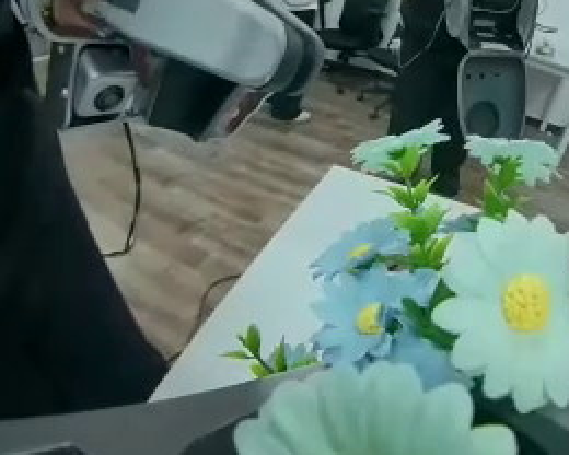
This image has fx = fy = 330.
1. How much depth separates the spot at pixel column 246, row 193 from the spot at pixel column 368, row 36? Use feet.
Approximately 2.8 feet.
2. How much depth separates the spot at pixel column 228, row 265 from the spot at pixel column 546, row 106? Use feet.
Approximately 2.7 feet.
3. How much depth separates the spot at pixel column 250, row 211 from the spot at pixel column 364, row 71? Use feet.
Approximately 4.5 feet.
